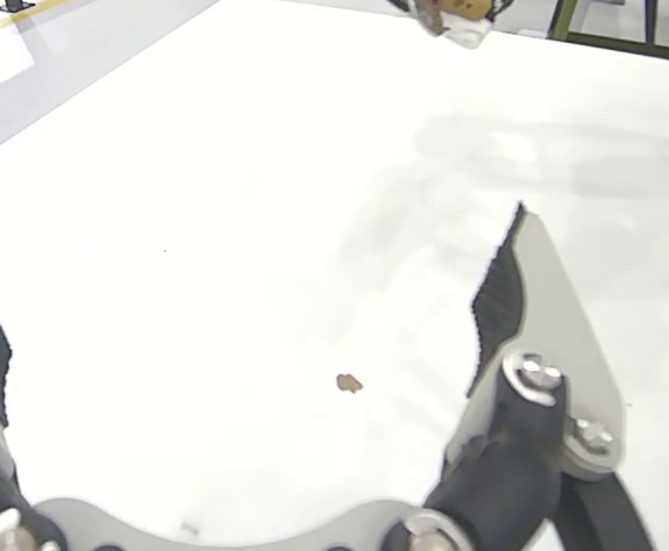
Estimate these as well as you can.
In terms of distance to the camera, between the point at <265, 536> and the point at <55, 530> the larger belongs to the point at <265, 536>.
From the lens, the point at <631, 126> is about 550 millimeters away.
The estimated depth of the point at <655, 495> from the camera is 292 millimeters.
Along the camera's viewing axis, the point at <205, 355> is 314 millimeters out.
